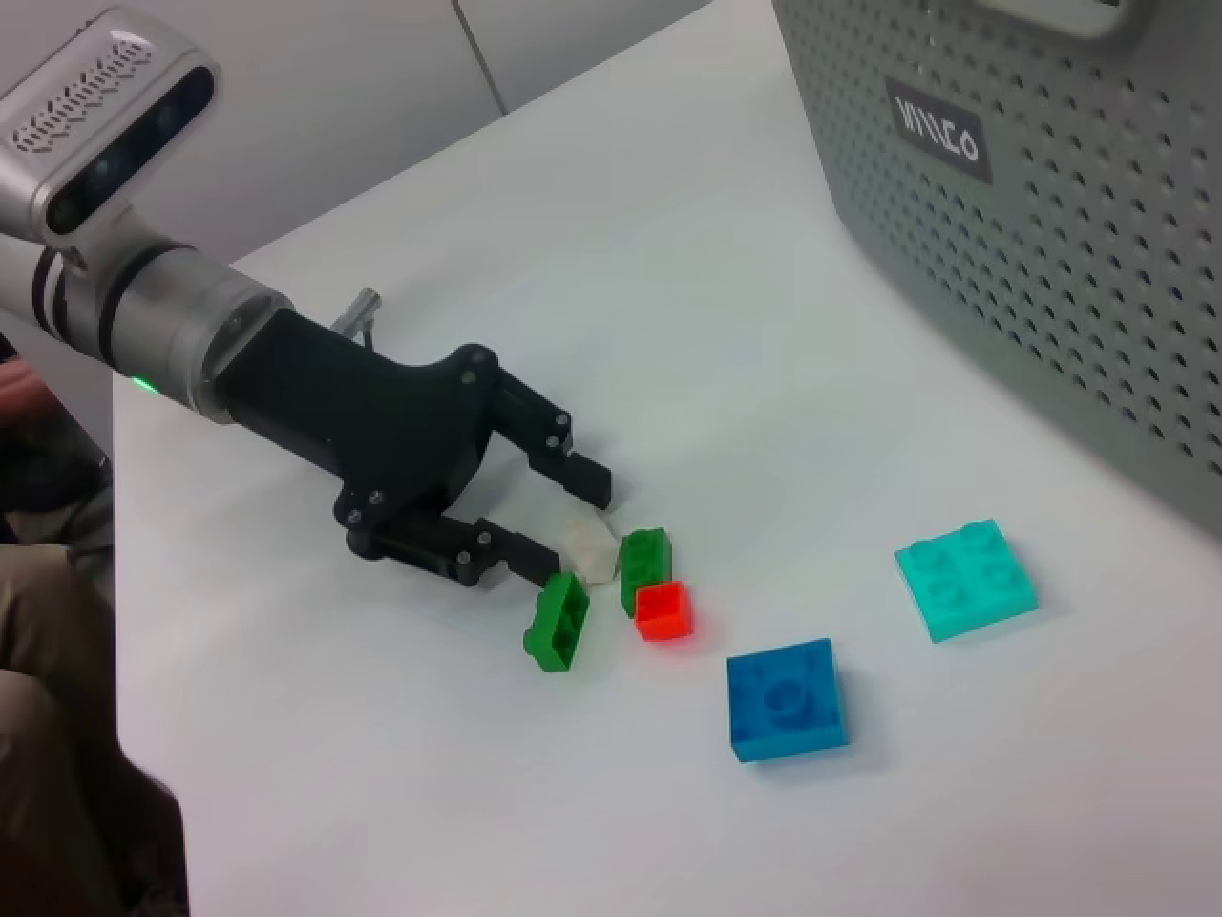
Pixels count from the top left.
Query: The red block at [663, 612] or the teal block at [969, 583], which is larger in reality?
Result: The teal block
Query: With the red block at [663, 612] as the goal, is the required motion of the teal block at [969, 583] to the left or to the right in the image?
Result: Left
